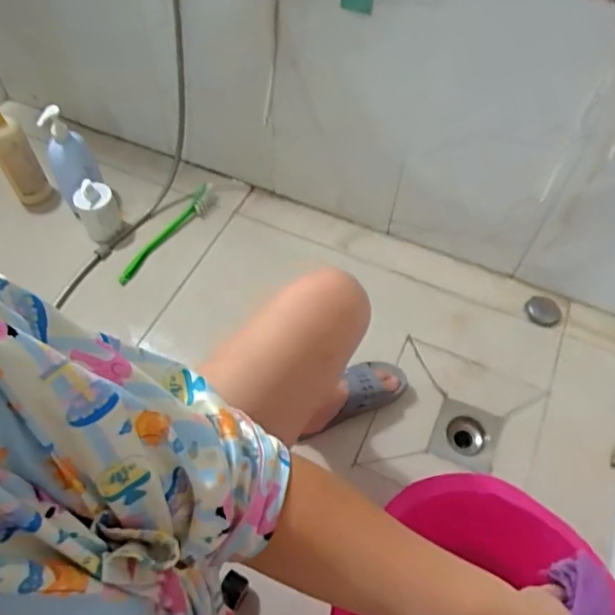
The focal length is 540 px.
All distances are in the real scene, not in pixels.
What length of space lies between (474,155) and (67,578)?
103.7cm

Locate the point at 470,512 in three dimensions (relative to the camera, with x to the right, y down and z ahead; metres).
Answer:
(0.237, 0.297, 0.782)

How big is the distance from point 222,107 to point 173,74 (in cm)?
14.3

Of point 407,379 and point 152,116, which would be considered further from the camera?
point 152,116

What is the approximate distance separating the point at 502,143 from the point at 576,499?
0.732 m

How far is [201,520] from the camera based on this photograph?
0.327 m

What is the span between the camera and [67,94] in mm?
1442

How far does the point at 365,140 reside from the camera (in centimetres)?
115.5

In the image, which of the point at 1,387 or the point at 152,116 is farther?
the point at 152,116

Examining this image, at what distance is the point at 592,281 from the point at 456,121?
0.465 m

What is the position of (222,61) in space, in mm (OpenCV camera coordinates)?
(-187, -541, 1186)

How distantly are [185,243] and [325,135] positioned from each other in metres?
0.407

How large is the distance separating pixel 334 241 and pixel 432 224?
0.238m

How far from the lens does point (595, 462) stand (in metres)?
1.107

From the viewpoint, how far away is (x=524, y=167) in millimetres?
1052

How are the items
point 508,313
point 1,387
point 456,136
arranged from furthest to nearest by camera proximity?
point 508,313 > point 456,136 > point 1,387

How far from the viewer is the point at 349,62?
3.394 ft

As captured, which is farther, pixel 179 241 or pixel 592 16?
pixel 179 241

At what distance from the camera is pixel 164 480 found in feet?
1.021

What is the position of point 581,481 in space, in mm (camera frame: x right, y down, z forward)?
(562, 358, 1108)

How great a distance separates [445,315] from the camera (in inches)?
46.47

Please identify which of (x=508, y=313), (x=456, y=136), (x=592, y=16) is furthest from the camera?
(x=508, y=313)

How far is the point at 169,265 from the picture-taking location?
4.046 feet
